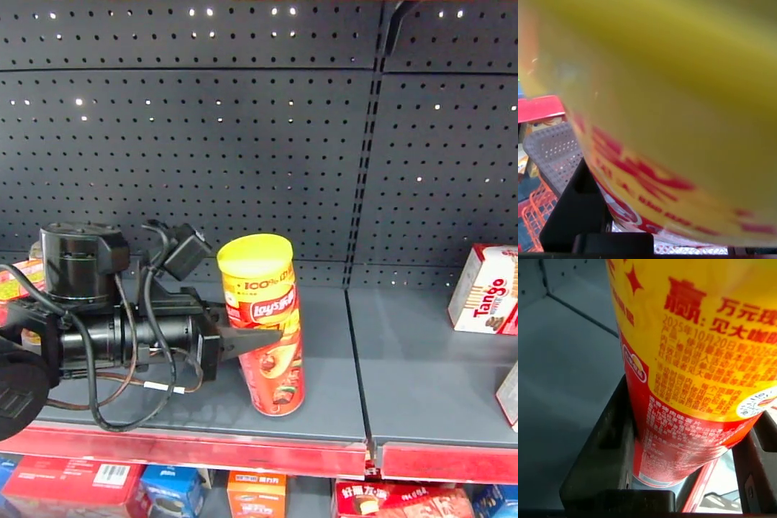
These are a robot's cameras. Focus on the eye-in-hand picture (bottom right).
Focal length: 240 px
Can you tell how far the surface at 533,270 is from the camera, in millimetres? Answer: 295mm
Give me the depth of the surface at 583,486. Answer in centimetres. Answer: 6.3cm
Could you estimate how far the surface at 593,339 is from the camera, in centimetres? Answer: 30.6cm
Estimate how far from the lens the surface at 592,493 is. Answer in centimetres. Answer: 6.2cm
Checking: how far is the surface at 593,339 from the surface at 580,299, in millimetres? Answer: 77mm
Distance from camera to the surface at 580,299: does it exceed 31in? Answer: No
